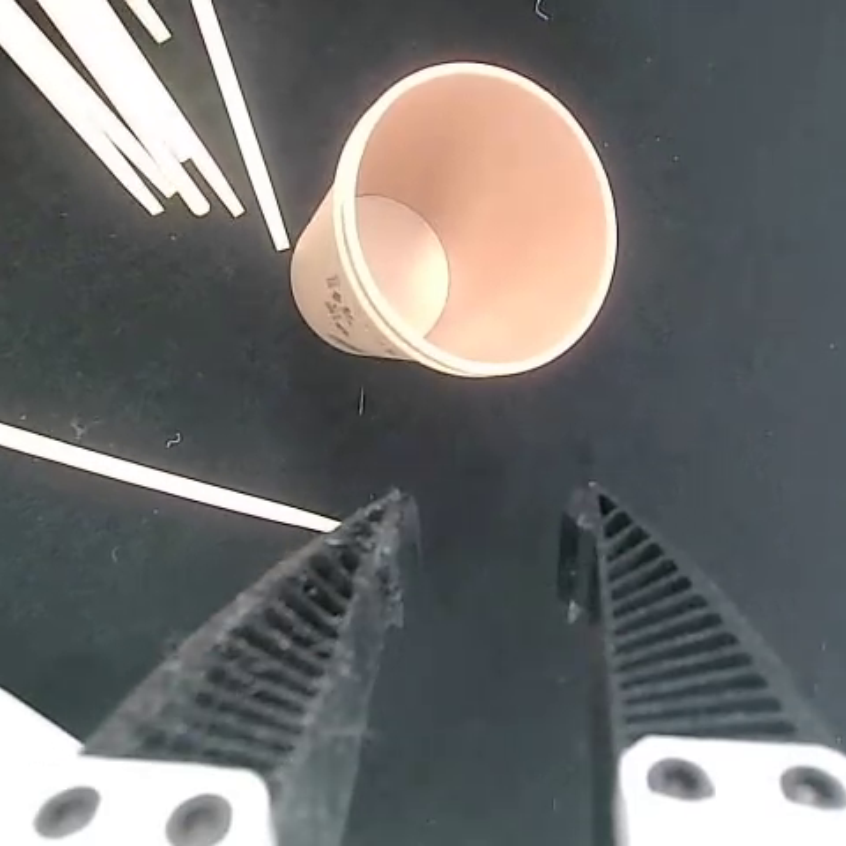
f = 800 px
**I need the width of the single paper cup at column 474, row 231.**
About 0.078 m, judging by the image.

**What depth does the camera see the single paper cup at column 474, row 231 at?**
Roughly 0.266 m.

